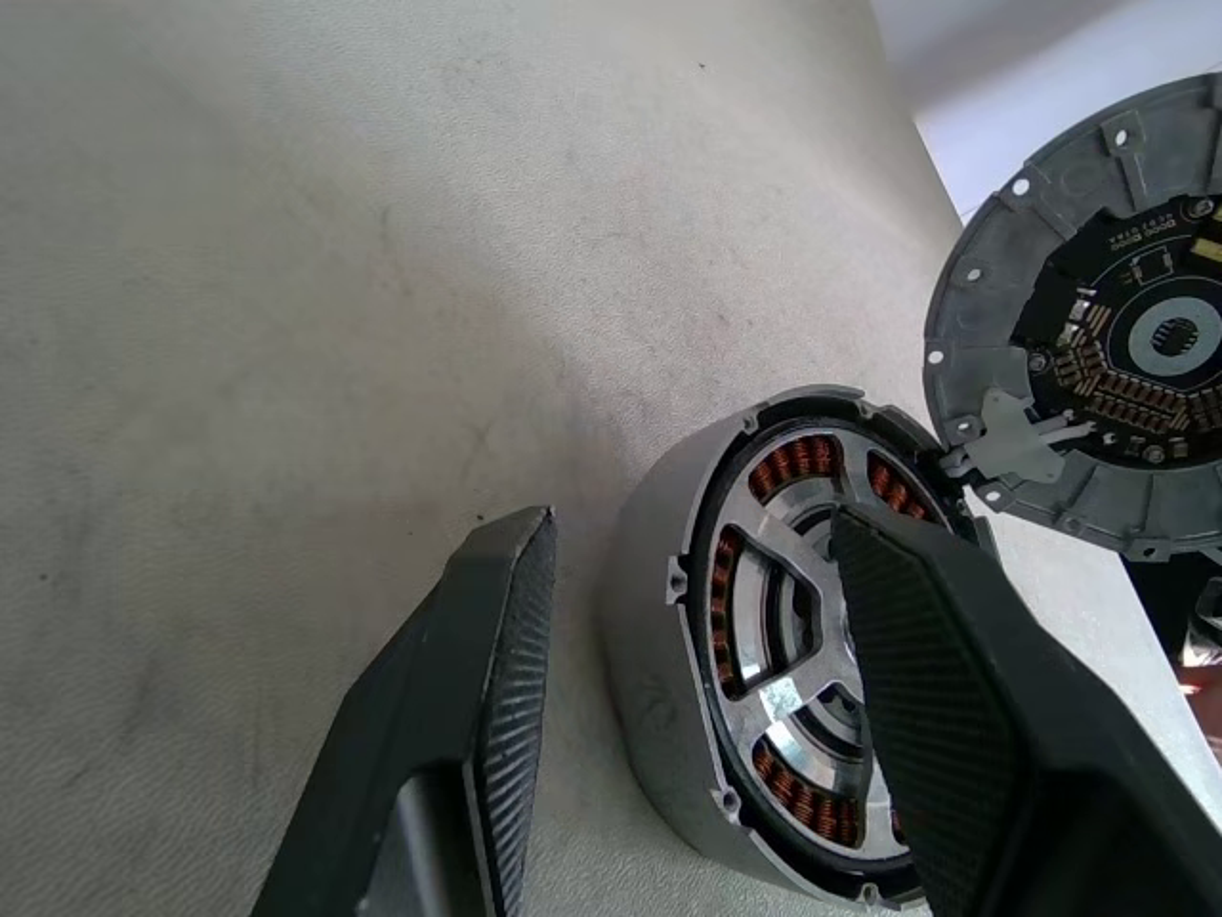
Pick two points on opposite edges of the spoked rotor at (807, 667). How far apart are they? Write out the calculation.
Real size ≈ 7.3 cm
Opposite edges: (789, 826), (835, 426)
Size in the image = √((835 − 789)² + (826 − 426)²) = 403 px
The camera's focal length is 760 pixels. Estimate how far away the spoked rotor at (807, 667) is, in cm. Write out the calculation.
Depth = focal length × real size ÷ size in the image = 760 × 7.3 ÷ 403 = 13.8 cm
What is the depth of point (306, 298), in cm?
12.1
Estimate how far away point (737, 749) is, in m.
0.11
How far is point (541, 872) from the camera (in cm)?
10.4
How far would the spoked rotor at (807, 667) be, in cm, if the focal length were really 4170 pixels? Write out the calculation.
Depth = focal length × real size ÷ size in the image = 4170 × 7.3 ÷ 403 = 75.5 cm
